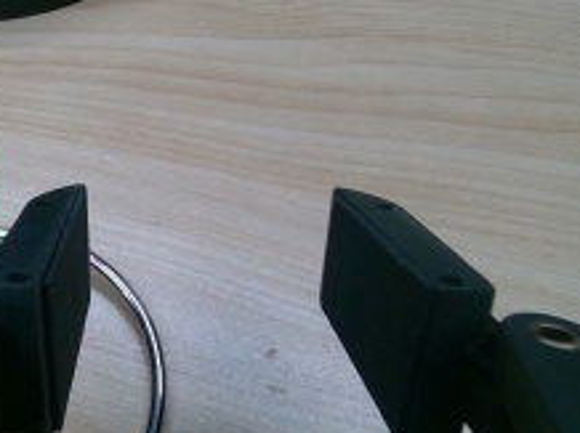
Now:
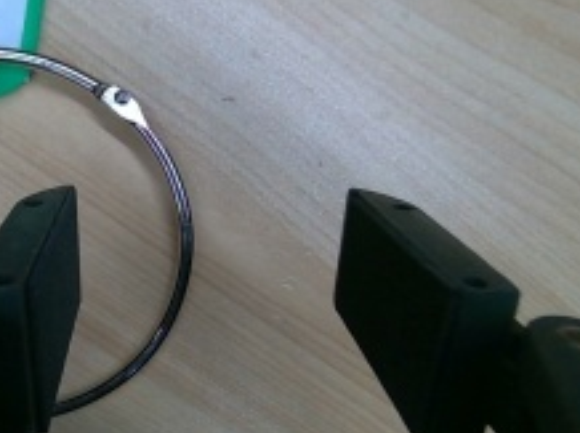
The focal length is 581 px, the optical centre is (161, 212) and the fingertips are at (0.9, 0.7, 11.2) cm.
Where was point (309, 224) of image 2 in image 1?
[265, 296]
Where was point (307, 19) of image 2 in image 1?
[197, 156]
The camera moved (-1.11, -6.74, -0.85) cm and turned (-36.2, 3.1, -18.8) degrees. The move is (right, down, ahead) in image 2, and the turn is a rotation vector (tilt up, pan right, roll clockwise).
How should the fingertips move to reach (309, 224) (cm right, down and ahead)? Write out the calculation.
Same point in image 1: (265, 296)
Lens distortion: small
Without the rotation = (265, 296) rotated by (36.2, -3.1, 18.8) degrees = (271, -59)
Shift in y = -59 − 224 = -283 px
Pixels from centre = -59 − 212 = -271 px
Depth = (focal length × move down − pixels from centre × move ahead) ÷ shift = (581 × (-6.74) − (-271) × (-0.85)) ÷ (-283) = (-3915.94 − 230.35) ÷ (-283) = -4146.29 ÷ (-283) = 14.7 cm
Right of the camera = (x − centre x) × depth ÷ focal length = (309 − 161) × 14.7 ÷ 581 = 3.7 cm
Down from the camera = (y − centre y) × depth ÷ focal length = (224 − 212) × 14.7 ÷ 581 = 0.3 cm
Offset = (right, down, depth) − fingertips = (3.7, 0.3, 14.7) − (0.9, 0.7, 11.2) = (2.8, -0.4, 3.5) cm
Between the fingers? no
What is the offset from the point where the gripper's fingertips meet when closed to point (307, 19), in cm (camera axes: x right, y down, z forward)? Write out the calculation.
Same point in image 1: (197, 156)
Lens distortion: small
Without the rotation = (197, 156) rotated by (36.2, -3.1, 18.8) degrees = (267, -279)
Shift in y = -279 − 19 = -298 px
Pixels from centre = -279 − 212 = -491 px
Depth = (focal length × move down − pixels from centre × move ahead) ÷ shift = (581 × (-6.74) − (-491) × (-0.85)) ÷ (-298) = (-3915.94 − 417.35) ÷ (-298) = -4333.29 ÷ (-298) = 14.5 cm
Right of the camera = (x − centre x) × depth ÷ focal length = (307 − 161) × 14.5 ÷ 581 = 3.6 cm
Down from the camera = (y − centre y) × depth ÷ focal length = (19 − 212) × 14.5 ÷ 581 = -4.8 cm
Offset = (right, down, depth) − fingertips = (3.6, -4.8, 14.5) − (0.9, 0.7, 11.2) = (2.7, -5.5, 3.3) cm
Between the fingers? no
